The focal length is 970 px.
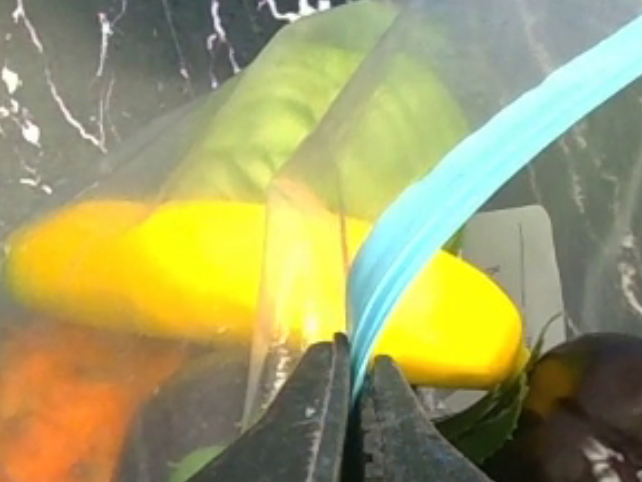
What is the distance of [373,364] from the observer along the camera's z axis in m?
0.137

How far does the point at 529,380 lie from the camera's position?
0.237 m

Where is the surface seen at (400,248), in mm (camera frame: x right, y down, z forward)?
(12, 1, 148)

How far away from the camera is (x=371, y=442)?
104 millimetres

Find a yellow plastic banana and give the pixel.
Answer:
[195,275]

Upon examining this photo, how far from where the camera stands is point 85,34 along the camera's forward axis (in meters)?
0.388

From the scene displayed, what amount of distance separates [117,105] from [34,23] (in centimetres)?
4.4

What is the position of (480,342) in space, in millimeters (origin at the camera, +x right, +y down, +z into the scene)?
(38, 24, 228)

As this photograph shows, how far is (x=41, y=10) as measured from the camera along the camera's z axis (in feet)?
1.255

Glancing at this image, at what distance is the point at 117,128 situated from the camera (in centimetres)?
38.4

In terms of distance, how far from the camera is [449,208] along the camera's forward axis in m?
0.150

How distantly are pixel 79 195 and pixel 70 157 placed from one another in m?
0.017

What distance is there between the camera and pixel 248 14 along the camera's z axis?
0.423m
